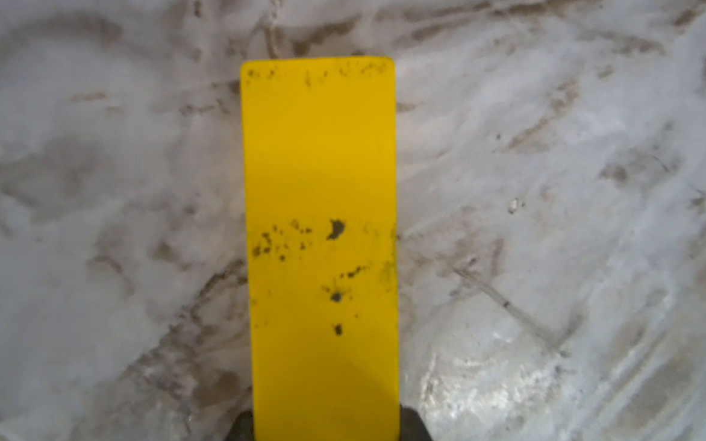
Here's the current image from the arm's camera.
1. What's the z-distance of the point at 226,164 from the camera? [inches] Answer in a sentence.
The camera is 3.5 inches from the point at 226,164.
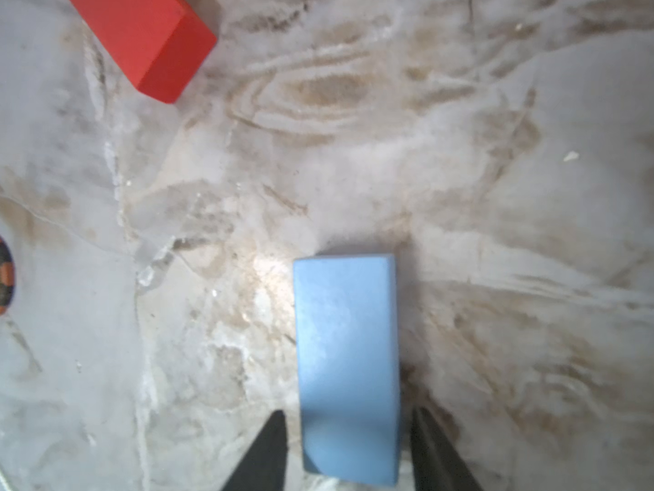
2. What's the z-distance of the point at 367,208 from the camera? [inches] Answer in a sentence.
The camera is 3.8 inches from the point at 367,208.
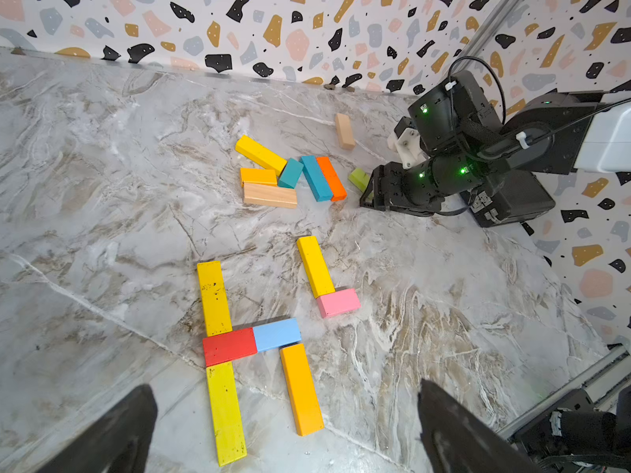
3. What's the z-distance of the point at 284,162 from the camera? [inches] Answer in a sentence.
The camera is 18.7 inches from the point at 284,162.
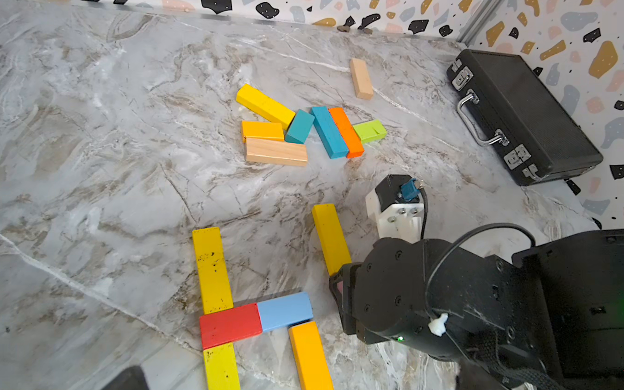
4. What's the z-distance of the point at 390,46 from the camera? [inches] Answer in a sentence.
The camera is 28.3 inches from the point at 390,46.
